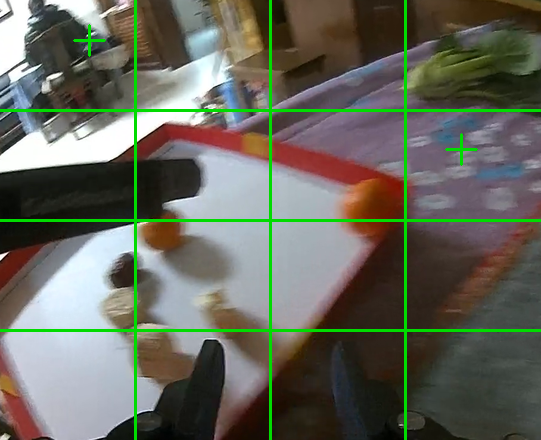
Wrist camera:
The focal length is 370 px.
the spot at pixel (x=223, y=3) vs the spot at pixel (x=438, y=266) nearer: The spot at pixel (x=438, y=266).
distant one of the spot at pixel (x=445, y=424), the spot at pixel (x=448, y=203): The spot at pixel (x=448, y=203).
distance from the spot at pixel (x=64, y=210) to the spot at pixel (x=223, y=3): 87 in.
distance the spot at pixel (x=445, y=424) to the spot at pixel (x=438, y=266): 4 in.
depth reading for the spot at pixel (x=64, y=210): 3 in.
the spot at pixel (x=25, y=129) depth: 125 in.
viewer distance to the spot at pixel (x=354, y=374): 4 in.
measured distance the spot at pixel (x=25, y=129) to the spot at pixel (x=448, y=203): 161 in.
